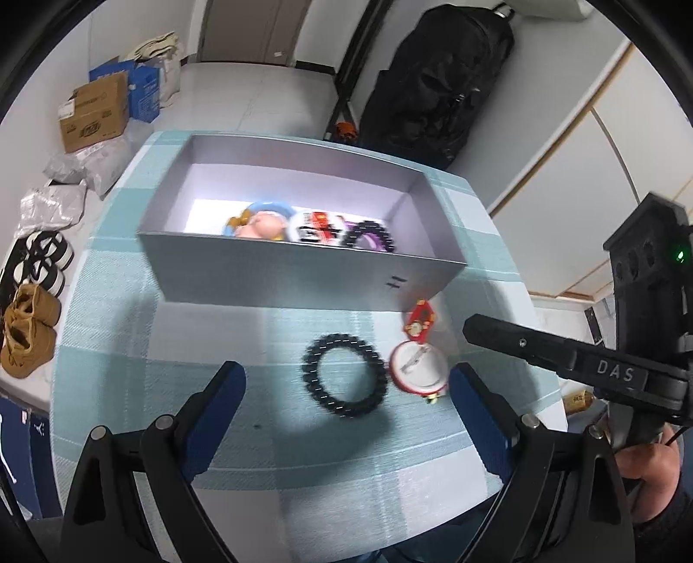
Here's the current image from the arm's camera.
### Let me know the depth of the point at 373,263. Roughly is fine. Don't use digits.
Five inches.

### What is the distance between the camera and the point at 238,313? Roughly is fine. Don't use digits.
Six inches.

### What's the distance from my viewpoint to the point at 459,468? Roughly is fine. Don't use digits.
Six inches.

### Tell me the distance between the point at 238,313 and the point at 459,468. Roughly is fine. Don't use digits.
Seven inches.

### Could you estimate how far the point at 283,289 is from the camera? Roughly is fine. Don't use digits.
Six inches.

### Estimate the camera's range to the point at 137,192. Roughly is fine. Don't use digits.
Seven inches.

